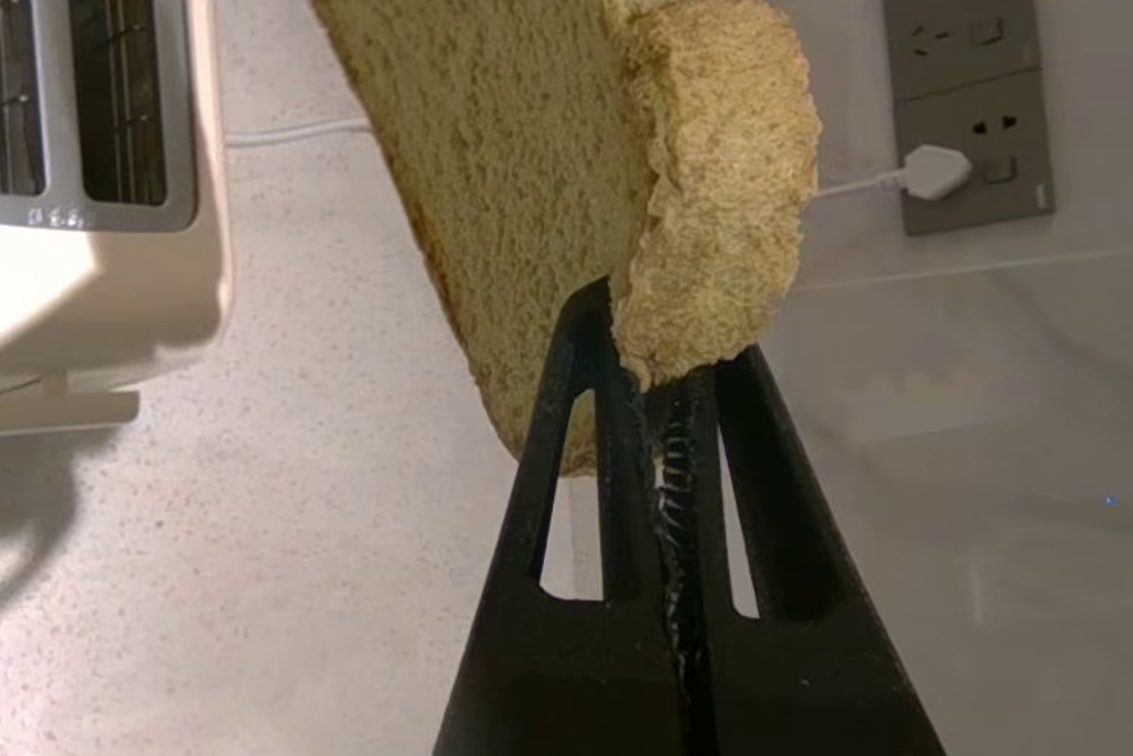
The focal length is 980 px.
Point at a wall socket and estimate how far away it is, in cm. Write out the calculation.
Location: (963, 32)
Opposite edges: (893, 90), (1041, 75)
Span in the image = √((1041 − 893)² + (90 − 75)²) = 149 px
Real span ≈ 8.4 cm
Depth = focal length × real span ÷ span in the image = 980 × 8.4 ÷ 149 = 55.2 cm
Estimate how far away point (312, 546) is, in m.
0.569
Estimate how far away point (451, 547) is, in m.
0.654
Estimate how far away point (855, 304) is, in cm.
63.1
